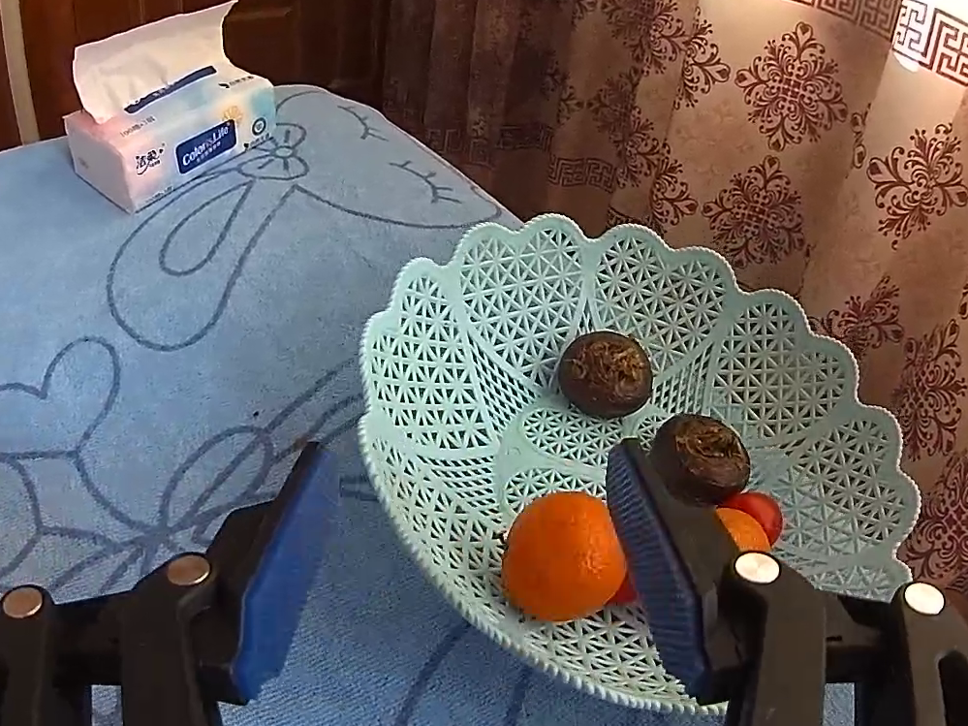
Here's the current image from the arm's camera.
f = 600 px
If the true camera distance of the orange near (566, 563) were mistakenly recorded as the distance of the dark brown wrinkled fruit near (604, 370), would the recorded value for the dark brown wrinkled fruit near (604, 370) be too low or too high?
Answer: Too low.
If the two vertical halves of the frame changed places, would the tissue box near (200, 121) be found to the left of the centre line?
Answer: No.
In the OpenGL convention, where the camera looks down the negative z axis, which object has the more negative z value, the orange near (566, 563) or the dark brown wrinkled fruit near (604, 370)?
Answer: The dark brown wrinkled fruit.
